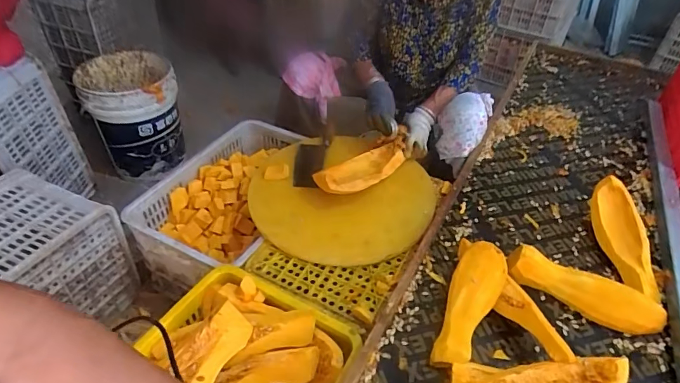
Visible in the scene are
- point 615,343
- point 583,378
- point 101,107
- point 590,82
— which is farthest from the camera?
point 590,82

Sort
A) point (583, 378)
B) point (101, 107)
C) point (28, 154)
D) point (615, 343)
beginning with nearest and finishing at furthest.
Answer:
point (583, 378), point (615, 343), point (28, 154), point (101, 107)

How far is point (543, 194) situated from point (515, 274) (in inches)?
12.93

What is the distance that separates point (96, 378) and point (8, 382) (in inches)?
1.71

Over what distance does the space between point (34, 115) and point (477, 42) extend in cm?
125.5

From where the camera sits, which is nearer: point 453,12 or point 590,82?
point 453,12

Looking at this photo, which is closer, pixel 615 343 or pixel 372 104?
pixel 615 343

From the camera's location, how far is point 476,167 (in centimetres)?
118.3

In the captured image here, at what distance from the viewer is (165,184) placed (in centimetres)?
112.9

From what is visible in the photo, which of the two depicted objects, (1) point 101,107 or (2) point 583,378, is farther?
(1) point 101,107

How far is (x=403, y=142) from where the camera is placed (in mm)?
1152

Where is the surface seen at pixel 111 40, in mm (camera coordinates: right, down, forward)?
(-824, -545, 1539)

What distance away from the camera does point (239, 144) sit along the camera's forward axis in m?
1.322

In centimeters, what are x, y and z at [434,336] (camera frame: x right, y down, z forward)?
(17.5, 27.0, 79.6)

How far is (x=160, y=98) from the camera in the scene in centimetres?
133.3

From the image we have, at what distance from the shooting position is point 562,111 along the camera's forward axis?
1.435 metres

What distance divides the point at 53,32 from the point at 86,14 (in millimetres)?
185

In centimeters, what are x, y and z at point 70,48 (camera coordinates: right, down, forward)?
(-100.4, -53.2, 158.8)

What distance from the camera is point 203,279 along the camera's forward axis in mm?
901

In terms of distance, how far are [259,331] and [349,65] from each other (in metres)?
0.785

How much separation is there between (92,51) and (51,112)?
0.482m

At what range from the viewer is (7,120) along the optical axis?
3.574 ft

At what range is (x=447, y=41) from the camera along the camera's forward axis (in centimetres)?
123.6
